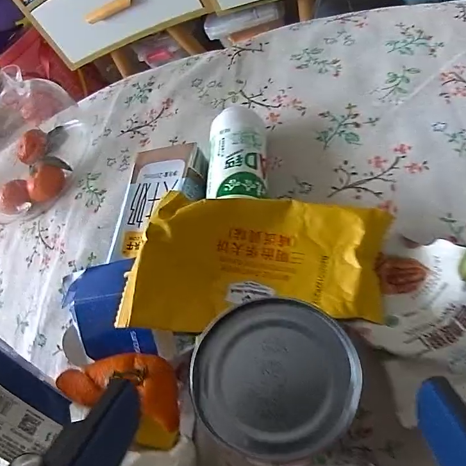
(1) How wide is the can at pixel (276, 372) from the gripper's point of view? (Unit: inches) Format: JSON
Solution: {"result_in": 2.0}
(2) For my depth test, please say which of the yellow packet at pixel (208, 256) and the can at pixel (276, 372) is the farther object. Format: JSON
Solution: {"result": "yellow packet"}
